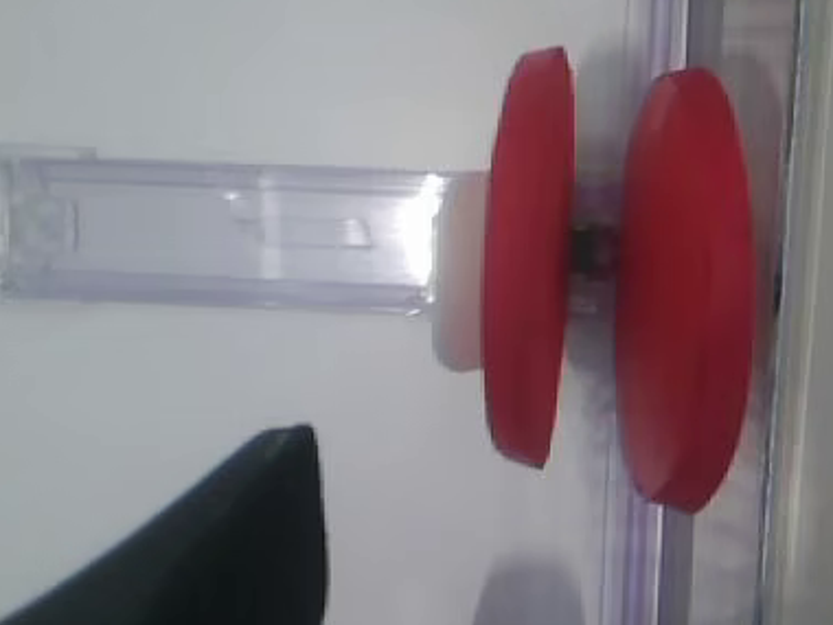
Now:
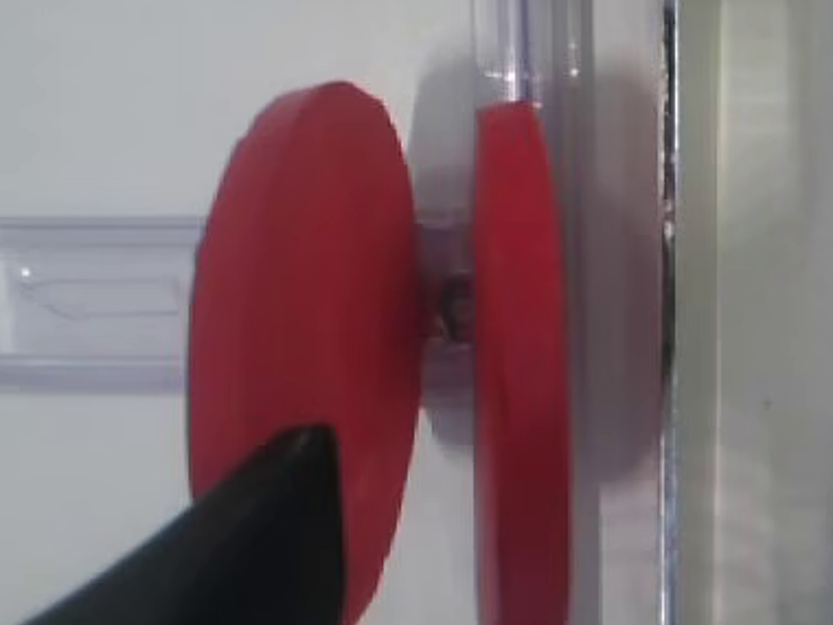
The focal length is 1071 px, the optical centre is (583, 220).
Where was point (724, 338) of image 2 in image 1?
[813, 284]
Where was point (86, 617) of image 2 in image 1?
on the gripper
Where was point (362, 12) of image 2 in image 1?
[538, 7]
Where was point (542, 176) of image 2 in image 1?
[731, 119]
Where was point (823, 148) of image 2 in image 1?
out of view
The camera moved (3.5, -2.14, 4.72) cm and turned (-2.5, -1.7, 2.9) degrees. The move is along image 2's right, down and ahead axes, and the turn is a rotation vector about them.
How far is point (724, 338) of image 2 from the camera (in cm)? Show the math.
In image 1: (813, 284)
Lens distortion: small
Without the rotation = (813, 284) rotated by (2.5, 1.7, -2.9) degrees = (848, 225)
Disparity in x = 848 - 724 = 124 px
Pixels from centre = 848 - 583 = 265 px
Depth = (focal length · move right - pixels from centre · move ahead) / disparity = (1071 · 3.5 - 265 · 4.72) / 124 = (3748.5 - 1250.8) / 124 = 2497.7 / 124 = 20.1 cm
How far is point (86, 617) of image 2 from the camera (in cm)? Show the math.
In image 1: it moves with the camera, so can't triangulate
Depth ≈ 7.9 cm
